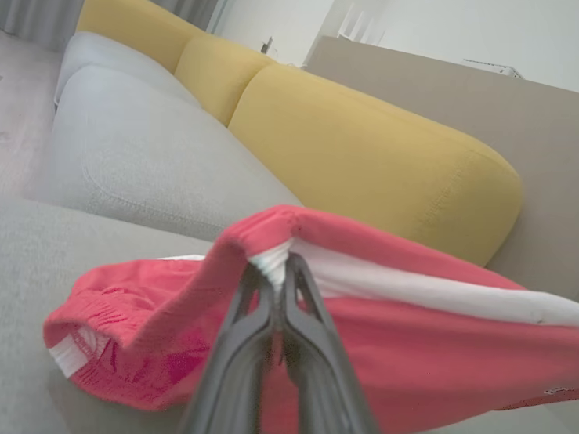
**Which is nearer in depth, the point at column 246, row 93 or the point at column 504, row 424?**
point at column 504, row 424

**What's the spatial distance between the point at column 508, row 57 and the point at column 141, row 1, in feet? Just the number.**
7.2

**Tell me how far into the scene the point at column 508, row 57 sits, measured from the camera. Use feet. Just the number.**
4.6

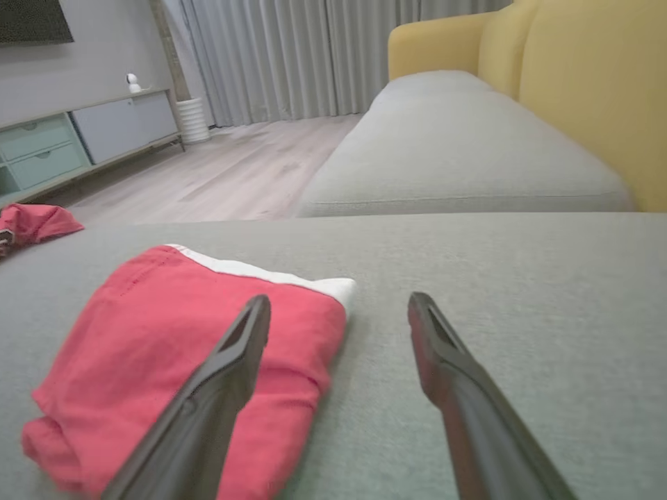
**Which is nearer in depth, the point at column 470, row 159 or the point at column 23, row 420?**
point at column 23, row 420

**What's the spatial distance between the point at column 355, row 405 and the point at column 470, row 159, in feet? Just the number.**
1.8

**Tell me how far into the scene the point at column 636, row 103 sits, measured from the camera. Use feet. Just the number.**
1.8

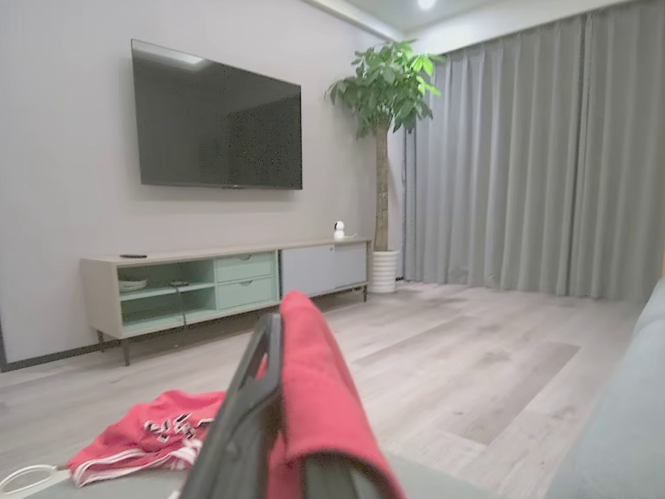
**Which is nearer in depth, the point at column 481, row 298 or the point at column 107, row 357?**
point at column 107, row 357

**What's the spatial distance between the point at column 6, row 295 and the point at column 481, row 298, in feet? Just the number.**
10.3

**Tell me how far into the scene the point at column 308, row 205 sits, measured from the camera. Use feet. Just the number.**
10.7

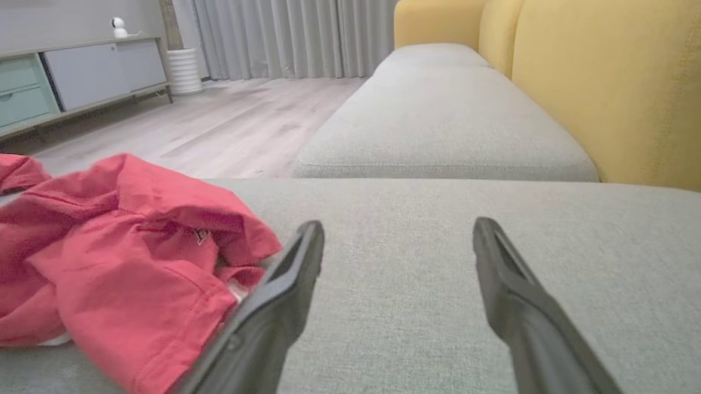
**Which is nearer in depth, the point at column 444, row 325 or the point at column 579, row 149?**
point at column 444, row 325

**What's the spatial distance between the point at column 453, row 48 and the point at column 398, row 295, in feet? Just the number.**
7.4

**Tell me how far into the scene the point at column 398, row 295 sits, measured from the camera. Use feet. Just the number.**
0.9

